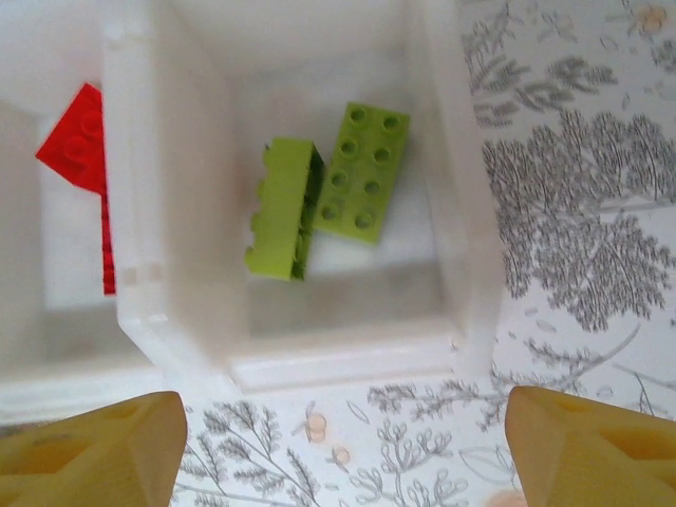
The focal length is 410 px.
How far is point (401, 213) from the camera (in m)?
0.210
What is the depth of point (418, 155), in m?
0.212
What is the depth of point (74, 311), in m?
0.227
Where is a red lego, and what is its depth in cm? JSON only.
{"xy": [71, 152], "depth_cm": 21.2}
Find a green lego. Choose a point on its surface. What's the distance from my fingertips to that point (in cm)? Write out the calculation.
Where the fingertips would meet: pixel (346, 410), depth ≈ 9.3 cm
Green lego: pixel (289, 189), depth ≈ 18.3 cm
Forward = object depth − fingertip depth = 18.3 − 9.3 = 9.0 cm
Right of the fingertips ≈ -2.4 cm
Down from the fingertips ≈ -6.4 cm
Total distance = √(forward² + right² + down²) = √(9.0² + (-2.4)² + (-6.4)²) = 11.3 cm
